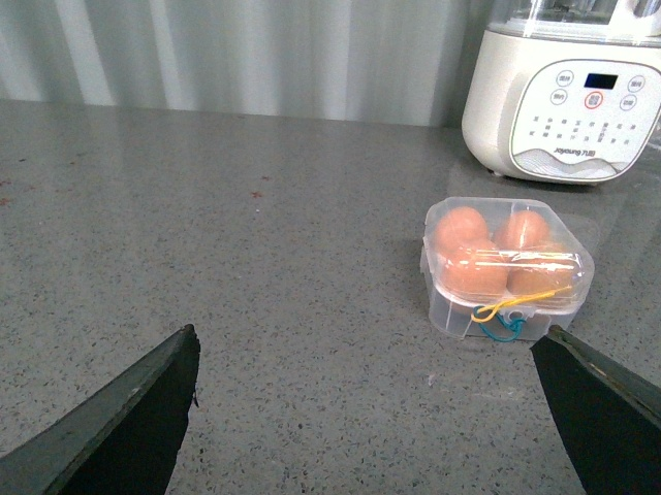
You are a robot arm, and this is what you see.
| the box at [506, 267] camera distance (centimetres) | 25.9 |
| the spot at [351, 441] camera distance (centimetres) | 21.0 |
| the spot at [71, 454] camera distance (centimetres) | 6.0 |
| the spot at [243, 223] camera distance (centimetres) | 40.4 |
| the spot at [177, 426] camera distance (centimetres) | 8.7 |
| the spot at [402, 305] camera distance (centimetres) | 30.5 |
